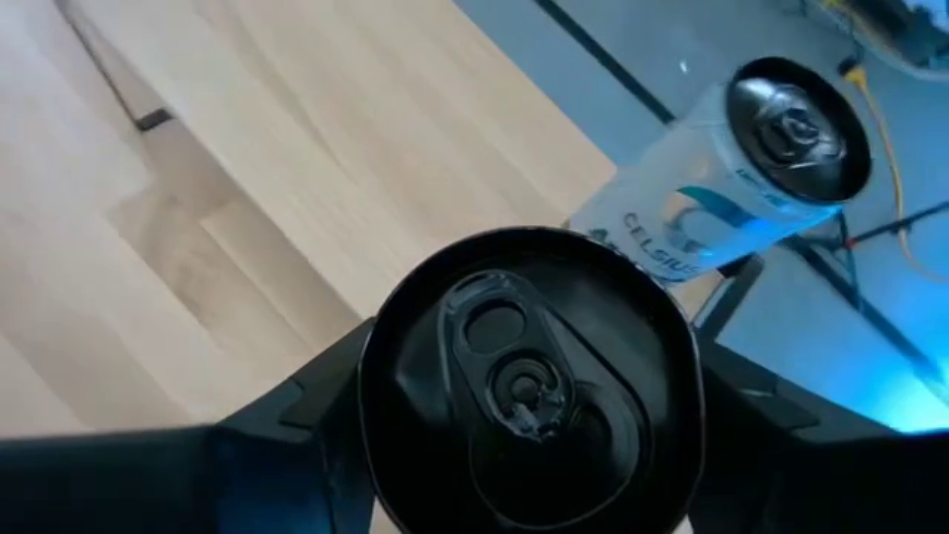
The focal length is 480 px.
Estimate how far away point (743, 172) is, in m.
0.141
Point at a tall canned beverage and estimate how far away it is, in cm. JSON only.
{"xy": [756, 168], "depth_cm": 13.8}
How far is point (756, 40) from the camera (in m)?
2.065
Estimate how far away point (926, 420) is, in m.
1.613
